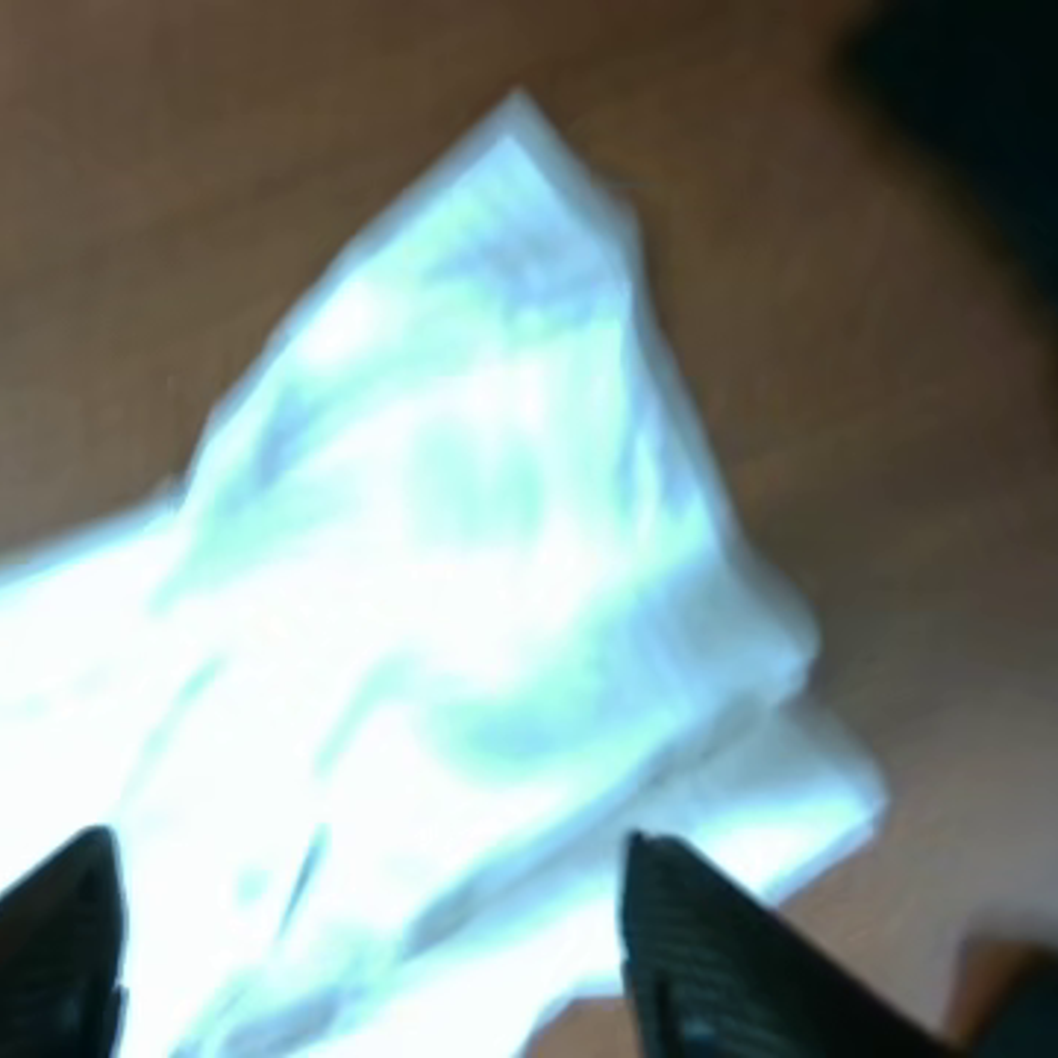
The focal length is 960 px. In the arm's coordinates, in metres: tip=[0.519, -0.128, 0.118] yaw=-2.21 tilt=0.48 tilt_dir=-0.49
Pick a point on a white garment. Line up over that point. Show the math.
White garment: at (418, 659)
Spot straight below the gripper: (436, 703)
Offset right in the picture ≈ -0.004 m
Offset up in the picture ≈ 0.011 m
Picture right, in the arm's axes = (cos(yaw), sin(yaw)) = (cos(-2.21), sin(-2.21)) = (-0.597, -0.803)
Picture up, in the arm's axes = (-sin(yaw), cos(yaw)) = (0.803, -0.597)
Move = offset right · picture right + offset up · picture up = -0.004 · (-0.597, -0.803) + 0.011 · (0.803, -0.597) = (0.011, -0.003) m
Target = tip + move = (0.519, -0.128) + (0.011, -0.003) = (0.530, -0.131) m
Distance to move = √(0.011² + (-0.003)²) = 0.011 m
Lined up before moving (within 0.02 m)? 0.011 < 0.02, so yes
